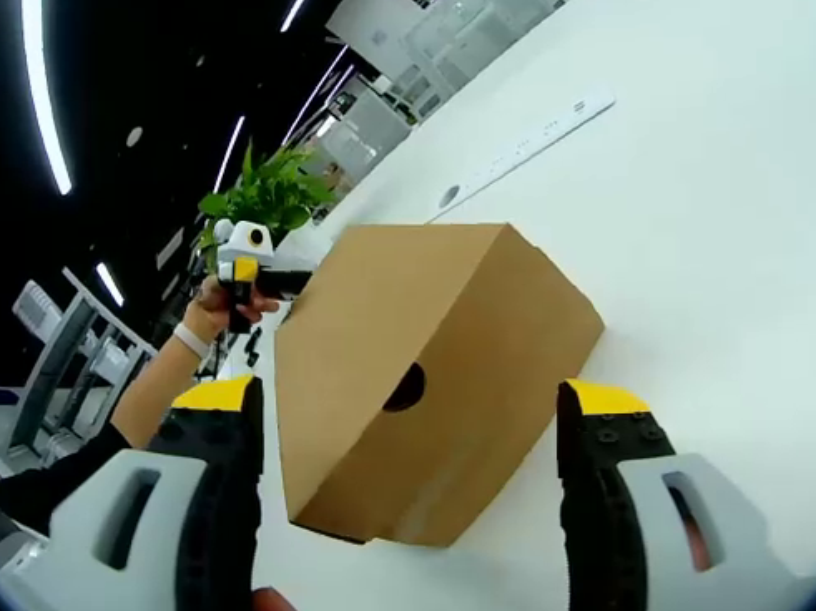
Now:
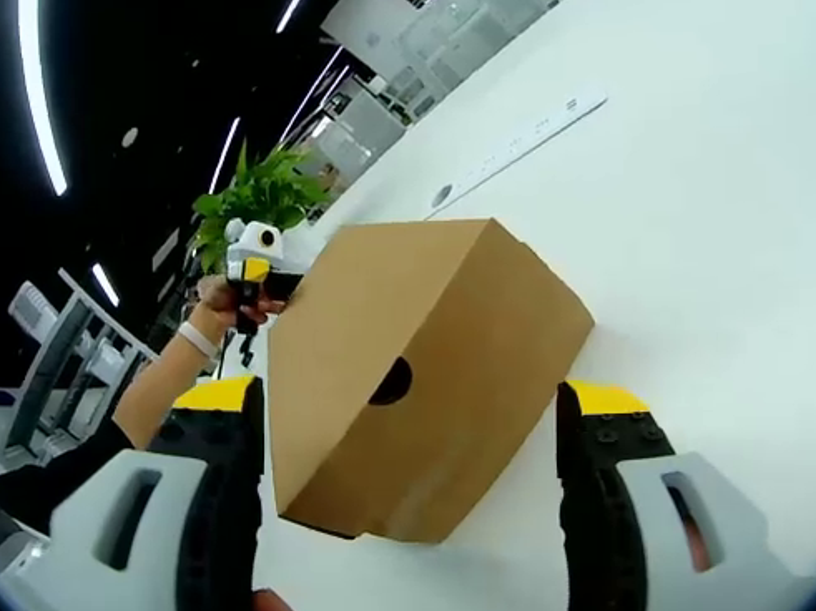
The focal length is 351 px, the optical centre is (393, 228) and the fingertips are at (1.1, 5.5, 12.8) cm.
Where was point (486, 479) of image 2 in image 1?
[495, 482]
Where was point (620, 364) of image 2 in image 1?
[626, 366]
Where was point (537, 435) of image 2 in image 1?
[544, 439]
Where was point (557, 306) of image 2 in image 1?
[568, 310]
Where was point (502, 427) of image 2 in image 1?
[511, 431]
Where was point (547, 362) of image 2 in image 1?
[557, 366]
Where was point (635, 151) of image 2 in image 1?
[645, 154]
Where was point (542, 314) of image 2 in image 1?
[553, 319]
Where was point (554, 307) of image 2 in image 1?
[565, 312]
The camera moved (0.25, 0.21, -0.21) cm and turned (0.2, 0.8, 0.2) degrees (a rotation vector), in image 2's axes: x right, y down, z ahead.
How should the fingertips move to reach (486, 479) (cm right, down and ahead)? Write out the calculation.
Match in image 1: (495, 482)
Lens distortion: too large to triangulate
Estimated depth ≈ 14.8 cm
Right of the camera ≈ 5.0 cm
Down from the camera ≈ 13.5 cm
Offset = (right, down, depth) - fingertips = (5.0, 13.5, 14.8) - (1.1, 5.5, 12.8) = (3.9, 8.0, 2.0) cm
Is that point where the fingertips would close? no
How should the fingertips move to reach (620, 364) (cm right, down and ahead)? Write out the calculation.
Match in image 1: (626, 366)
Lens distortion: too large to triangulate
Estimated depth ≈ 14.9 cm
Right of the camera ≈ 12.2 cm
Down from the camera ≈ 7.3 cm
Offset = (right, down, depth) - fingertips = (12.2, 7.3, 14.9) - (1.1, 5.5, 12.8) = (11.1, 1.8, 2.1) cm
Is that point where the fingertips would close? no
